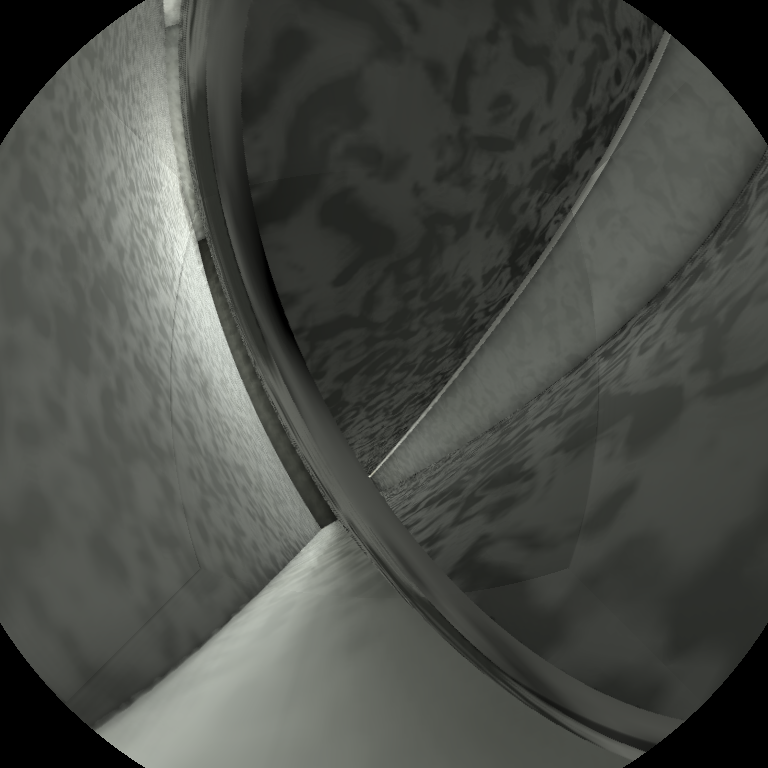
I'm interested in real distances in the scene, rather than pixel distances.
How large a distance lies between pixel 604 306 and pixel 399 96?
0.276 m

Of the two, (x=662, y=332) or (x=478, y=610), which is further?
(x=662, y=332)

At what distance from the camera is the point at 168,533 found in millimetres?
126

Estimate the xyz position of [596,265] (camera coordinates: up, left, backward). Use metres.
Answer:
(0.120, -0.216, -0.199)

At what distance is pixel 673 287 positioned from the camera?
11.3 centimetres

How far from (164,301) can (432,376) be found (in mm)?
502

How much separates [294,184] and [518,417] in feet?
1.055

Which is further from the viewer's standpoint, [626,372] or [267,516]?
[267,516]

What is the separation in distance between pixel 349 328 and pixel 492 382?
0.322 metres

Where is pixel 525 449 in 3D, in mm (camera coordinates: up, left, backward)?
(-38, -82, -140)

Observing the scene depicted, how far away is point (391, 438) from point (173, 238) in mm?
998

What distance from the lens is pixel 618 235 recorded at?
16.3 cm

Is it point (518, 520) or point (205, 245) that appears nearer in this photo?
point (518, 520)

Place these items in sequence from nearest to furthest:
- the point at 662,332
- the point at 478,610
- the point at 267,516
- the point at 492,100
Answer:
the point at 478,610, the point at 492,100, the point at 662,332, the point at 267,516

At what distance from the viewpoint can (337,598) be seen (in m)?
0.092

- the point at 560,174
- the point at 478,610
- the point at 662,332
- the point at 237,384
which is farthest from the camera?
the point at 237,384

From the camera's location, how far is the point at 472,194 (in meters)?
0.116

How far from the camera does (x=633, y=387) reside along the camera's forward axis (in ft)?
0.247

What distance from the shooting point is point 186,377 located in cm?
37.3

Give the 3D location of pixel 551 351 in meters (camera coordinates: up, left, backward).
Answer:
(0.041, -0.211, -0.298)

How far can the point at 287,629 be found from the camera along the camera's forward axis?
7.5 cm

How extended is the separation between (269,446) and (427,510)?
1.375 m

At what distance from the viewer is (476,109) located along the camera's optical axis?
0.067 metres
